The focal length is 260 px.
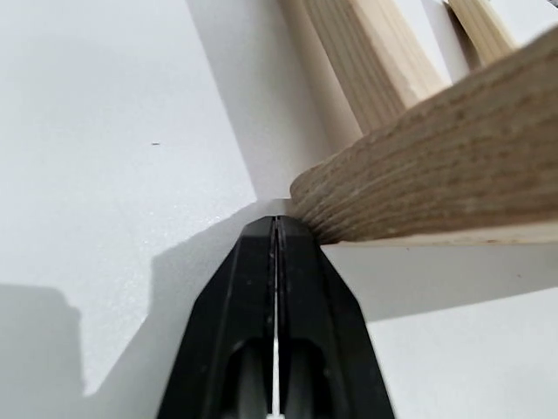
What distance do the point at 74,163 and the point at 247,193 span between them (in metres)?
0.057

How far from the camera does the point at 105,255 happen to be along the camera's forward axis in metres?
0.081

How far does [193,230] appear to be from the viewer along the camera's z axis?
0.092 m

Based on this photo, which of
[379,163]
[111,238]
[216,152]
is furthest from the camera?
[216,152]

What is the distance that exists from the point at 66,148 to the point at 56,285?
1.70 inches

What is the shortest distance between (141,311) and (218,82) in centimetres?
9.3

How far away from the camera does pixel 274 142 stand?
0.115 m

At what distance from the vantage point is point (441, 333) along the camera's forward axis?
0.114m

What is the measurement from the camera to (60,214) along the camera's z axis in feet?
0.263

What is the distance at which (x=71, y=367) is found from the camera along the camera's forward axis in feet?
0.234

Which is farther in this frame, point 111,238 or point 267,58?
point 267,58

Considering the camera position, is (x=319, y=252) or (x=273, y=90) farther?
(x=273, y=90)

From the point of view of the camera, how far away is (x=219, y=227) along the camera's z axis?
96 millimetres

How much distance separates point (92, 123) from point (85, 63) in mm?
26

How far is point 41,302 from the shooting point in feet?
0.239

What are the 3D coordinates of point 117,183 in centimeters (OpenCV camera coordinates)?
(-5.3, -1.1, 8.8)

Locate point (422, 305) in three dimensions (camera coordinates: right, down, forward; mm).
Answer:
(63, 39, 114)

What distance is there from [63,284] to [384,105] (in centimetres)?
11.8

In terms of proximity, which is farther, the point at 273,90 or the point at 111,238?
the point at 273,90

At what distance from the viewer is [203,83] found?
0.362ft

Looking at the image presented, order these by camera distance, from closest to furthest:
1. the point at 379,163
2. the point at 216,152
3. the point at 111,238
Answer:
the point at 379,163 < the point at 111,238 < the point at 216,152

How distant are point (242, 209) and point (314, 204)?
0.030m

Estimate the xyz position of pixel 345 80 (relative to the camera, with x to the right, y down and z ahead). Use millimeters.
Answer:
(28, -55, 107)
